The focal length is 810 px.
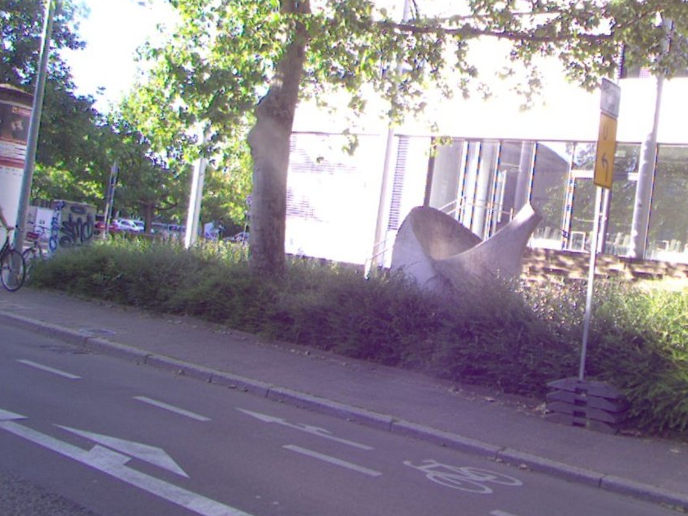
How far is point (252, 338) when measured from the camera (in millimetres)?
11960

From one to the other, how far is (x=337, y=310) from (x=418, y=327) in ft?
4.09

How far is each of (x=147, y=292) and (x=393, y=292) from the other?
16.2 feet

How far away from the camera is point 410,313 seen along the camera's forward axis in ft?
33.7

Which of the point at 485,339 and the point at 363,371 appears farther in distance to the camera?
the point at 363,371

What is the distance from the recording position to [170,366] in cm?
990

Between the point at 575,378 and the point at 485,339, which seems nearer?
the point at 575,378

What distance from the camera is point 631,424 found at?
8.18m

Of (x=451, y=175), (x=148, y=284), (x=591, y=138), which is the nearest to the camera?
(x=148, y=284)

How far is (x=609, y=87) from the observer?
8106 mm

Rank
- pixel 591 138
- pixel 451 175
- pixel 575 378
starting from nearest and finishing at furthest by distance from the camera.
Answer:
pixel 575 378 < pixel 591 138 < pixel 451 175

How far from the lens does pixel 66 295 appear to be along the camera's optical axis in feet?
49.2

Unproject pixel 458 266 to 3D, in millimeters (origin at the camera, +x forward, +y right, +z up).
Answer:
(10898, 1566, -114)

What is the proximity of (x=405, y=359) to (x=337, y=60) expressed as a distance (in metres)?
6.93

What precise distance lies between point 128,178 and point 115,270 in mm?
40111

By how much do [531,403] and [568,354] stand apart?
28.1 inches

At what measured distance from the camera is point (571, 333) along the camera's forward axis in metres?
8.75

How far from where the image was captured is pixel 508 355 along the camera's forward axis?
9.24m

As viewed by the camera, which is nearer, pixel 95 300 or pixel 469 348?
pixel 469 348

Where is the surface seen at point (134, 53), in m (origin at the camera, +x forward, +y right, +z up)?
(17.85, -4.32, 4.14)

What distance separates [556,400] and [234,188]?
171 ft

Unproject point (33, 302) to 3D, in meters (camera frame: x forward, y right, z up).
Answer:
(14.02, -4.97, -0.70)

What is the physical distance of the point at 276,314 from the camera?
38.5ft
